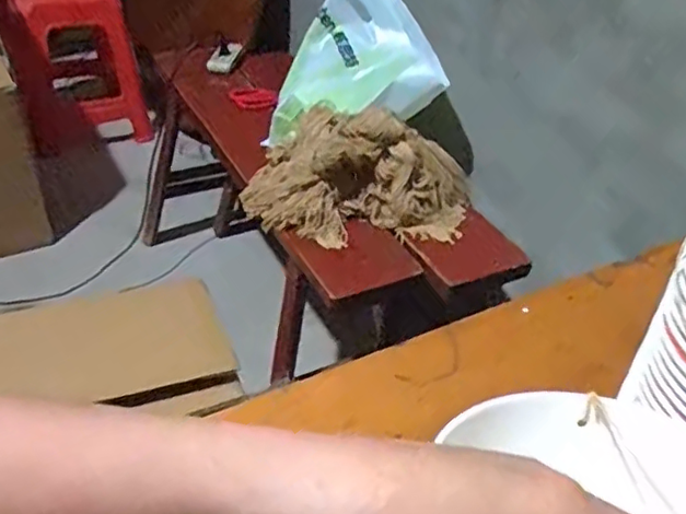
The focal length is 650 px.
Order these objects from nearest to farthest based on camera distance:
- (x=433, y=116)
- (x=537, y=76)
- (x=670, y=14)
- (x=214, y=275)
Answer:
(x=670, y=14), (x=537, y=76), (x=433, y=116), (x=214, y=275)

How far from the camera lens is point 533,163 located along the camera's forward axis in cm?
109.8

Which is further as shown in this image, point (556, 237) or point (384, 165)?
point (556, 237)

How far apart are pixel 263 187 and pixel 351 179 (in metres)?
0.14

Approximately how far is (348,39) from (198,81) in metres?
0.40

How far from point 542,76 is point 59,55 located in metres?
1.72

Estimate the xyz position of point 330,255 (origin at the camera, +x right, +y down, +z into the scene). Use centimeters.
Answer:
(-1.8, -0.3, 99.2)

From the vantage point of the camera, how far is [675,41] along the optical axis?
94.9 cm

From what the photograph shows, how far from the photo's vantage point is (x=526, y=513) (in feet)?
0.59

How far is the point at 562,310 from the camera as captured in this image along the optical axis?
1.970 feet

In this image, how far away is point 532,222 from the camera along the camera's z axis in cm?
114.9

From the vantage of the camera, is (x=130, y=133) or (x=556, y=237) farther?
(x=130, y=133)

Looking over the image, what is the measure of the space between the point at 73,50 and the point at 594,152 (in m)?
1.78

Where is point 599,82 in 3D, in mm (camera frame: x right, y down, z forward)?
(399, -272, 988)

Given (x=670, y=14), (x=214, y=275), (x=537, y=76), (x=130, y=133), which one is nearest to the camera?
(x=670, y=14)

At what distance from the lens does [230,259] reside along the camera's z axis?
1.87 meters

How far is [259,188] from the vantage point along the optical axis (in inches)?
40.53

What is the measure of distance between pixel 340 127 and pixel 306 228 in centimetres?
16.3

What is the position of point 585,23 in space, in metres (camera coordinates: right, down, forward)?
(0.360, -0.347, 0.942)

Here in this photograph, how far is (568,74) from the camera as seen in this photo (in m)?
0.99

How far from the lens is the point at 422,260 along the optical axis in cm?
97.7

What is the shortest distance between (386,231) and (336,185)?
0.11 metres

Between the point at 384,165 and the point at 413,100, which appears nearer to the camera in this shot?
the point at 384,165
